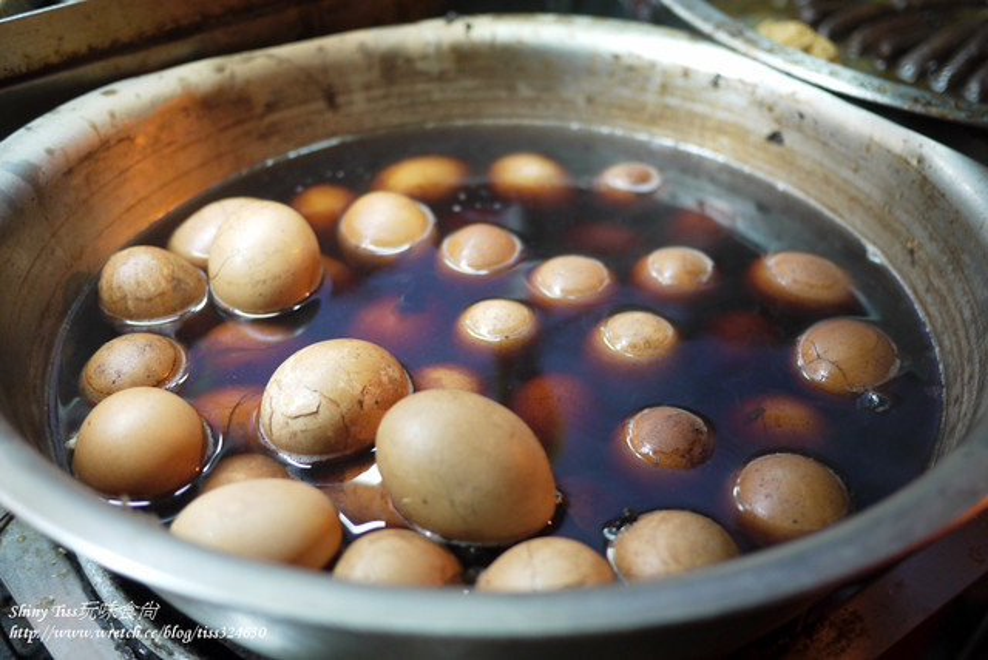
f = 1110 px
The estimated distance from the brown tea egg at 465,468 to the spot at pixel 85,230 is 19.4 centimeters.
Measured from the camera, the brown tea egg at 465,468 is 30.6 centimeters away.
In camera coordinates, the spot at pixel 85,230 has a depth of 41.1 centimeters.
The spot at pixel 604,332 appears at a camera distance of 39.4 centimeters.
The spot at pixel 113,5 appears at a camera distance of 43.5 centimeters.
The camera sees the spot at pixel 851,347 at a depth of 38.2 centimeters.
